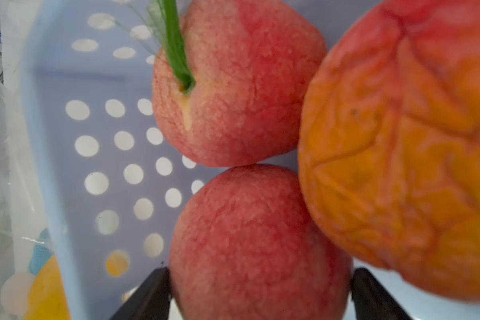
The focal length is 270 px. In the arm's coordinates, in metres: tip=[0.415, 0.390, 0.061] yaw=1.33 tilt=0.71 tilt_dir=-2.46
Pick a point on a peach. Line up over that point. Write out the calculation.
Peach: pixel (261, 276)
Spot straight below the gripper: (260, 286)
Error right in the picture ~ 0.011 m
Error up in the picture ~ 0.016 m
Picture right, in the arm's axes = (cos(yaw), sin(yaw)) = (cos(1.33), sin(1.33)) = (0.238, 0.971)
Picture up, in the arm's axes = (-sin(yaw), cos(yaw)) = (-0.971, 0.238)
Move = error right * picture right + error up * picture up = 0.011 * (0.238, 0.971) + 0.016 * (-0.971, 0.238) = (-0.013, 0.014) m
Goal = tip + move = (0.415, 0.390) + (-0.013, 0.014) = (0.402, 0.404) m
Length of the move = sqrt((-0.013)**2 + 0.014**2) = 0.019 m
Lined up to begin with (within 0.02 m)? 0.019 < 0.02, so yes
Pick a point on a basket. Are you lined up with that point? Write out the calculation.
Basket: pixel (88, 156)
Spot straight below the gripper: (260, 286)
Error right in the picture ~ -0.067 m
Error up in the picture ~ 0.041 m
Picture right, in the arm's axes = (cos(yaw), sin(yaw)) = (cos(1.33), sin(1.33)) = (0.238, 0.971)
Picture up, in the arm's axes = (-sin(yaw), cos(yaw)) = (-0.971, 0.238)
Move = error right * picture right + error up * picture up = -0.067 * (0.238, 0.971) + 0.041 * (-0.971, 0.238) = (-0.056, -0.055) m
Goal = tip + move = (0.415, 0.390) + (-0.056, -0.055) = (0.359, 0.335) m
Length of the move = sqrt((-0.056)**2 + (-0.055)**2) = 0.078 m
Lined up (within 0.02 m)? 0.078 >= 0.02, so no
